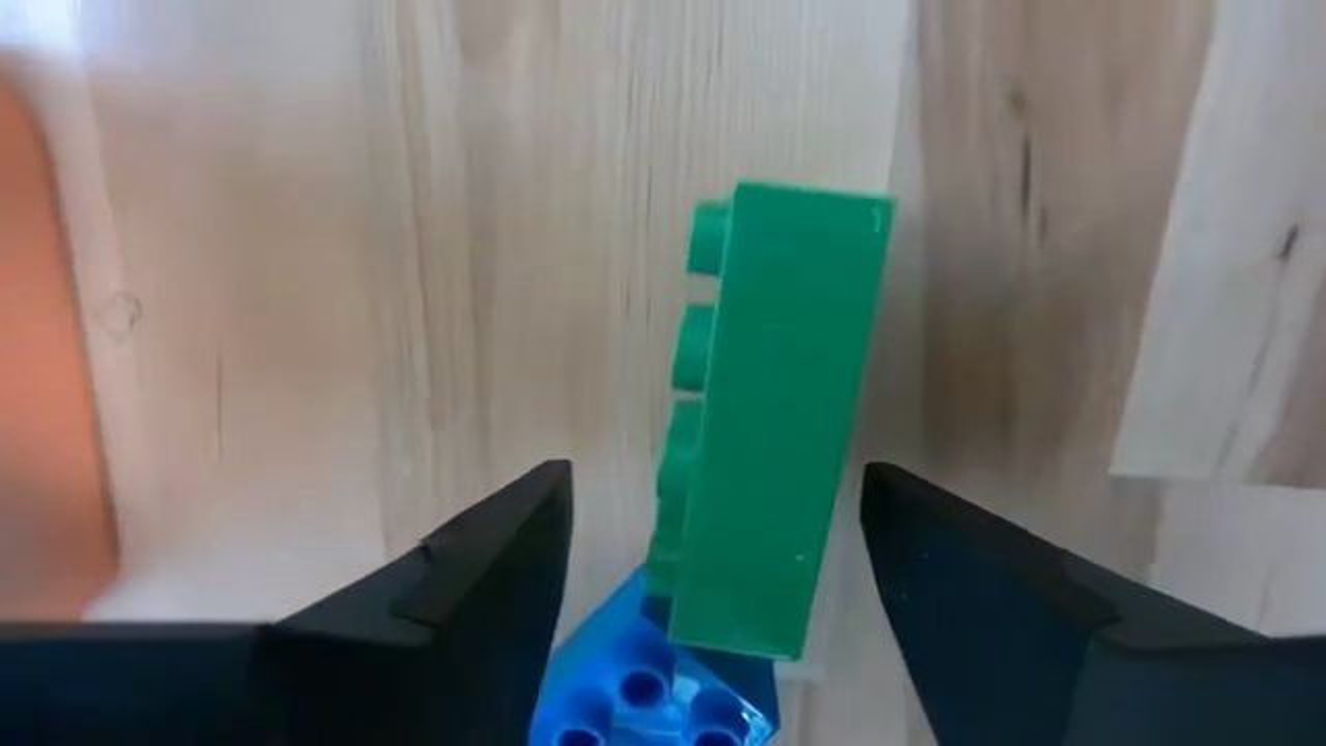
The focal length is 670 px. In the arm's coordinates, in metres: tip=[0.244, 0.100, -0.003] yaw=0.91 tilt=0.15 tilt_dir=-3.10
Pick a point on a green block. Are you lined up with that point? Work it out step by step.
Green block: pixel (771, 415)
Where the gripper would land: (729, 495)
Offset right in the image ≈ 0.005 m
Offset up in the image ≈ 0.019 m
Image right, in the arm's axes = (cos(yaw), sin(yaw)) = (cos(0.91), sin(0.91)) = (0.614, 0.790)
Image up, in the arm's axes = (-sin(yaw), cos(yaw)) = (-0.790, 0.614)
Move = offset right × image right + offset up × image up = 0.005 × (0.614, 0.790) + 0.019 × (-0.790, 0.614) = (-0.012, 0.016) m
Goal = tip + move = (0.244, 0.100) + (-0.012, 0.016) = (0.232, 0.116) m
Distance to move = √((-0.012)² + 0.016²) = 0.02000 m
Lined up (within 0.02 m)? 0.02000 ≥ 0.02, so no
